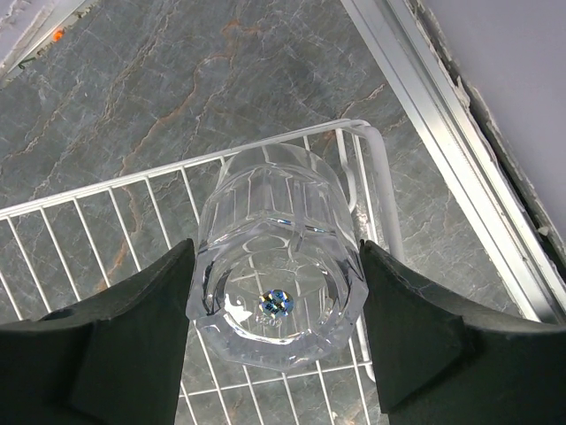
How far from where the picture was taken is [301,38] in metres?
0.237

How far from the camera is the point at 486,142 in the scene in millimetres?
290

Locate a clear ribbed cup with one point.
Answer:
(279,266)

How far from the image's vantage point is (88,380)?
6.4cm

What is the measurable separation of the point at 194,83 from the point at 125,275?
169 mm

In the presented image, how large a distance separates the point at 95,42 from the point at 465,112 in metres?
0.294

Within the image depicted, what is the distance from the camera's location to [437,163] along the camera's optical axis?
0.253 metres

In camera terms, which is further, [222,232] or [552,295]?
[552,295]

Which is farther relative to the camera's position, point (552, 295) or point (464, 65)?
point (552, 295)

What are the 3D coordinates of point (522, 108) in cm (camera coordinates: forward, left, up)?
(24.9, -17.4, 7.7)

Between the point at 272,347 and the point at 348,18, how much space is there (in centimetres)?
21.4

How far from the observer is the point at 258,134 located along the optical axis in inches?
10.08

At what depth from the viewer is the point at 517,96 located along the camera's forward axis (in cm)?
24.5

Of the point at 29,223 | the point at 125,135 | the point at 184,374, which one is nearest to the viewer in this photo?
the point at 125,135

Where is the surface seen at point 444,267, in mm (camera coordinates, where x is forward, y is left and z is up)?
(272, -128, -43)

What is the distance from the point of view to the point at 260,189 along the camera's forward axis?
13.7 cm

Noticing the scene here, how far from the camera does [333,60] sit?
239 millimetres
